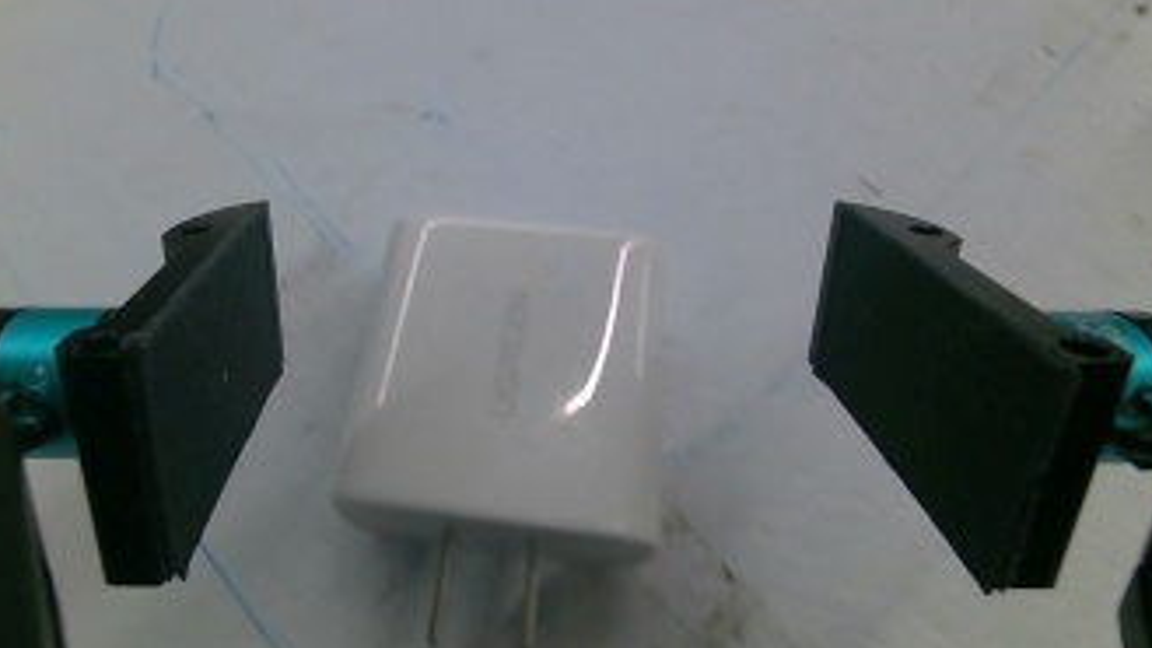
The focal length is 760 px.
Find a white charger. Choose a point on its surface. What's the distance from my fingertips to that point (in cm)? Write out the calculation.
Where the fingertips would meet: pixel (549, 285), depth ≈ 11.2 cm
White charger: pixel (502, 439), depth ≈ 10.5 cm
Forward = object depth - fingertip depth = 10.5 - 11.2 = -0.7 cm
Right of the fingertips ≈ -0.7 cm
Down from the fingertips ≈ 2.1 cm
Total distance = √(forward² + right² + down²) = √((-0.7)² + (-0.7)² + 2.1²) = 2.3 cm
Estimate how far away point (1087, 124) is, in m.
0.165
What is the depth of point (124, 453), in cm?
7.0
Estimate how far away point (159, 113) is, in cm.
17.7
